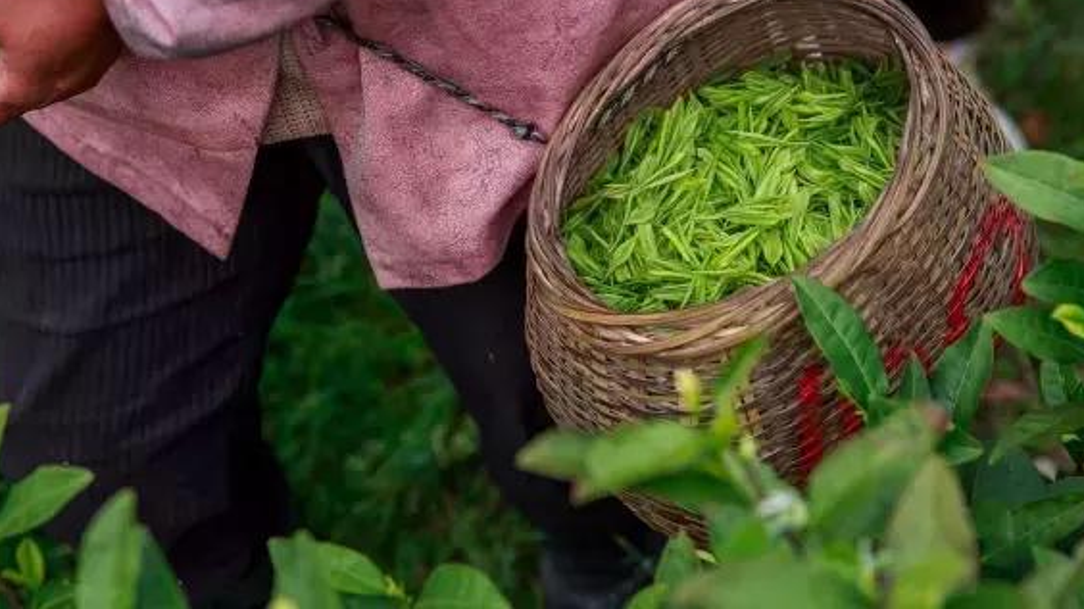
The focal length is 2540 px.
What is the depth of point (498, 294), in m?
1.65
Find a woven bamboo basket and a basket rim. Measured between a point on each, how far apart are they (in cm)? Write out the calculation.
Woven bamboo basket: at (873, 267), depth ≈ 142.0 cm
Basket rim: at (827, 262), depth ≈ 142.0 cm
Offset across the image ≈ 2.6 cm
Depth offset = 142.0 − 142.0 = 0.0 cm
Total distance = √(offset across the image² + depth offset²) = √(2.6² + 0.0²) = 2.6 cm
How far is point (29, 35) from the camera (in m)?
1.42
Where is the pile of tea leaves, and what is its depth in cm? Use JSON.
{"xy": [737, 185], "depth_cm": 156.1}
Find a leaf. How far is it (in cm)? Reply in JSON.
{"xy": [842, 341], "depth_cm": 132.6}
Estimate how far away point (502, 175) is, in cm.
152.9
